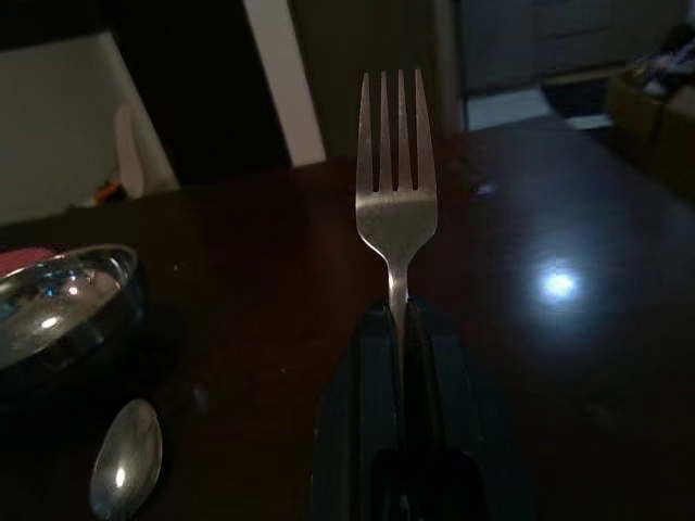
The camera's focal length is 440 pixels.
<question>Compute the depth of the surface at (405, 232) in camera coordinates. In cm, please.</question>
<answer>12.1</answer>
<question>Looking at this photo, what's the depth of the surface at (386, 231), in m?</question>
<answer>0.122</answer>
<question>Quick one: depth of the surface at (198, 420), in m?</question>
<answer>0.268</answer>
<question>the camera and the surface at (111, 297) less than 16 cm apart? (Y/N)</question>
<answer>N</answer>
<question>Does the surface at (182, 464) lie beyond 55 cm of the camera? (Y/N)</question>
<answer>N</answer>
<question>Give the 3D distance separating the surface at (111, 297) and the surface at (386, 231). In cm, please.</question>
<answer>22.9</answer>
